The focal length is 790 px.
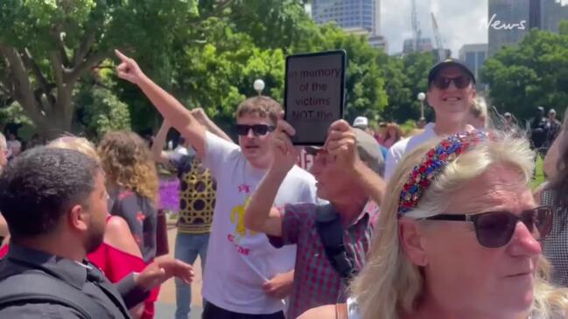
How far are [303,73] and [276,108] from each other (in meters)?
1.24

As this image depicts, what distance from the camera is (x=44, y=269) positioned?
2416mm

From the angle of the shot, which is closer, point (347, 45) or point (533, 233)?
point (533, 233)

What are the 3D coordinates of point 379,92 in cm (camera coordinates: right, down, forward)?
(728, -514, 6000)

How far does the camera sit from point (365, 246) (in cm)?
310

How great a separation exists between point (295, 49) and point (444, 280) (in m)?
18.7

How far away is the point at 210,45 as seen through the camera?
2370cm

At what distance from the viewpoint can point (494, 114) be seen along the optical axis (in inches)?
101

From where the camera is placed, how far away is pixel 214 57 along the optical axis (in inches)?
1037

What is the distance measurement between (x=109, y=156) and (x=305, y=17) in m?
15.5

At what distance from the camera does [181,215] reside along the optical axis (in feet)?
23.2

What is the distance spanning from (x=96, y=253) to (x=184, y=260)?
3.55m

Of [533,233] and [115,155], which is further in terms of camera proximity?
[115,155]

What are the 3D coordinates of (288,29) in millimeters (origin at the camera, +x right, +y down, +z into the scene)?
(109, -3245, 19578)

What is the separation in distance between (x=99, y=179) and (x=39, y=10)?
13.5m

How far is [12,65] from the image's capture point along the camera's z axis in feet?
68.0

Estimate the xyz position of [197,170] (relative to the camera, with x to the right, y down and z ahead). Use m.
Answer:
(-0.79, 0.10, 7.16)

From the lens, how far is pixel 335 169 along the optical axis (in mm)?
3072

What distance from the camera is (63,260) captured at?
248 cm

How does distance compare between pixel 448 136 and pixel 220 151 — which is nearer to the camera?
pixel 448 136

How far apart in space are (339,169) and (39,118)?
1954 centimetres

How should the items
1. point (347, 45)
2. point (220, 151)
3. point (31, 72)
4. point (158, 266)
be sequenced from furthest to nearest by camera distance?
point (347, 45)
point (31, 72)
point (220, 151)
point (158, 266)

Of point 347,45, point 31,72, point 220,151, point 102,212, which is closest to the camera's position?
point 102,212
